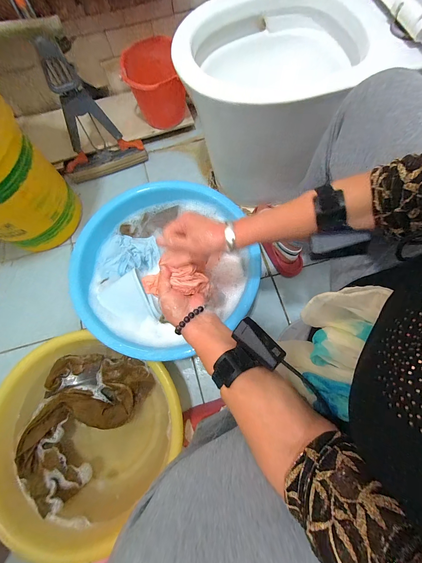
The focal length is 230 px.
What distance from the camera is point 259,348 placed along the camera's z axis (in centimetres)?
29.7

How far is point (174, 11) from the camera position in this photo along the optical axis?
0.742 meters

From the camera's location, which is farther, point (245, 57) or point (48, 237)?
point (48, 237)

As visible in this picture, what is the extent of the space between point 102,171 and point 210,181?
0.393 metres

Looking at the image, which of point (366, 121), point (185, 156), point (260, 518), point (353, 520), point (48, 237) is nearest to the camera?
point (353, 520)

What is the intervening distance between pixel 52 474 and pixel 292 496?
564mm

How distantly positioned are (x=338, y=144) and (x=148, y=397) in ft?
2.266

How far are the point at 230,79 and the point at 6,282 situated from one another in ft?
2.963

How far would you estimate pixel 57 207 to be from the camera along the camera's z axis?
2.205ft

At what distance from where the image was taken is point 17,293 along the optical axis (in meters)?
0.751

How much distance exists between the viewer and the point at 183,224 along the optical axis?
1.163ft

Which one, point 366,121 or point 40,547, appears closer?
point 366,121

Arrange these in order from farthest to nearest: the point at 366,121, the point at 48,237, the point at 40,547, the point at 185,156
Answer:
the point at 185,156 > the point at 48,237 > the point at 40,547 > the point at 366,121

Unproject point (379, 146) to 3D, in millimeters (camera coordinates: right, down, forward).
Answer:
(235, -189, 327)

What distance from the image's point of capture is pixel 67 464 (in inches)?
20.77

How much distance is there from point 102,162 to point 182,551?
0.979 metres

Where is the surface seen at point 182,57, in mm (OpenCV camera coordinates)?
(-56, -440, 461)

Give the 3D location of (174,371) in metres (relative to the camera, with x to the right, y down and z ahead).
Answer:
(-0.101, 0.254, 0.661)

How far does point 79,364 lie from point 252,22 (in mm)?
923

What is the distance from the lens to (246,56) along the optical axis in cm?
60.2

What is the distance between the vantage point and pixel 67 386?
1.870ft

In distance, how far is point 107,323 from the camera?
540mm

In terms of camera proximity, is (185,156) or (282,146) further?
(185,156)
